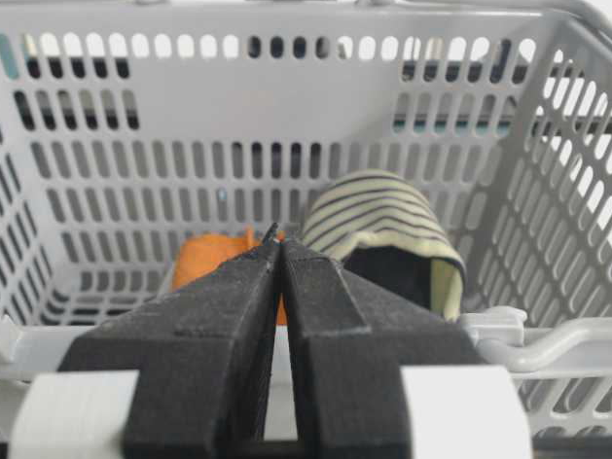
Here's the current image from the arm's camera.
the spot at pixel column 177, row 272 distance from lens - 43.4cm
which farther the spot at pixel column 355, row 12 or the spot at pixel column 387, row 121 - the spot at pixel column 387, row 121
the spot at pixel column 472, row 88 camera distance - 44.8cm
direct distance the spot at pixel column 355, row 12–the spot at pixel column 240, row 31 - 7.5cm
